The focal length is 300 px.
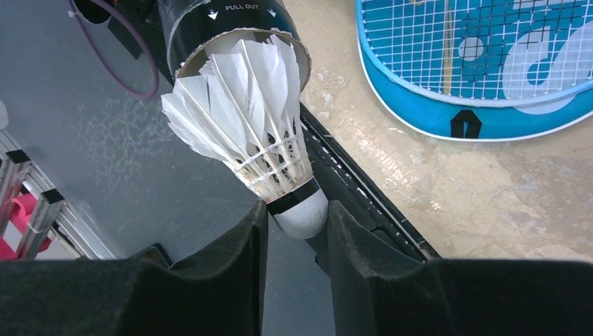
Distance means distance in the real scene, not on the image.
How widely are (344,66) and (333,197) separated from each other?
0.520ft

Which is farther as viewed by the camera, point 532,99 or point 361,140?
point 361,140

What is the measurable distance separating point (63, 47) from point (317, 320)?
589 millimetres

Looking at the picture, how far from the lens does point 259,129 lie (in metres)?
0.12

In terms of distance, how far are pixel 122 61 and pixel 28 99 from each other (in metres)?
0.27

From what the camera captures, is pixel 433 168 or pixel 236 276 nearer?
pixel 236 276

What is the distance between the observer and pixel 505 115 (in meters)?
0.28

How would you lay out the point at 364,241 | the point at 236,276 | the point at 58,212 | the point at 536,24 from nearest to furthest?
the point at 236,276, the point at 364,241, the point at 536,24, the point at 58,212

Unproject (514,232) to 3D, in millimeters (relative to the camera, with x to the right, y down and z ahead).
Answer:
(230, 65, 326)

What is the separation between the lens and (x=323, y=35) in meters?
0.34

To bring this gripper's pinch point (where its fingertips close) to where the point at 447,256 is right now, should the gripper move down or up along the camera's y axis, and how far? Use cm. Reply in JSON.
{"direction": "down", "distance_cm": 8.6}

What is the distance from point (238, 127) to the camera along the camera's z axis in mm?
117

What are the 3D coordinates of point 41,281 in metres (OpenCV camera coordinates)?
(-0.028, 0.012, 0.033)

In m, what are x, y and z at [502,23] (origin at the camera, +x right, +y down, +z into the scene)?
(0.174, -0.130, 0.260)

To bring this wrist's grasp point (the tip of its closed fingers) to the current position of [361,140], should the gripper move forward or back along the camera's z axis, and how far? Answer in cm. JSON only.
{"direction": "forward", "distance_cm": 20.8}

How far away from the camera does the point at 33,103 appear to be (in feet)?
1.83

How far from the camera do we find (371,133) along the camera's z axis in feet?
1.15

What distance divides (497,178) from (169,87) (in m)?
0.43

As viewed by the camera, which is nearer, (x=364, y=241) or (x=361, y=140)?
(x=364, y=241)

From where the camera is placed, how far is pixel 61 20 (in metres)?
0.47

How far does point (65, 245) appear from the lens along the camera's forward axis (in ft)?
2.23

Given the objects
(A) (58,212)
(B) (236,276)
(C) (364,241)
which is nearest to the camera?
(B) (236,276)

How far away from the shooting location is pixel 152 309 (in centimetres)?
3.4

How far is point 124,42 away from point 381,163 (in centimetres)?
39.9

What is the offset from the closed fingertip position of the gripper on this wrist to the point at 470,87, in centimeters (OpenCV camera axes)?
(15.8, -9.4, 13.1)

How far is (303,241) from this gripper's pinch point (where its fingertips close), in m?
0.29

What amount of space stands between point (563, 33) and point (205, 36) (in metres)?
0.29
